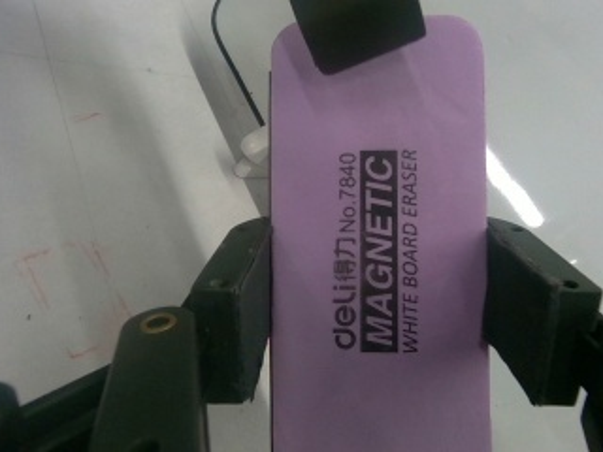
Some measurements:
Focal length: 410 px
est. distance the eraser near <377, 283> to the surface at <110, 44>: 0.24 m
closest between the surface at <549, 279> and the surface at <289, 138>: the surface at <549, 279>
foreground pick, the surface at <225, 117> vs the surface at <411, 164>: the surface at <411, 164>
deeper of the surface at <110, 44> and the eraser near <377, 283>: the surface at <110, 44>
viewer distance to the surface at <460, 168>: 0.08 m
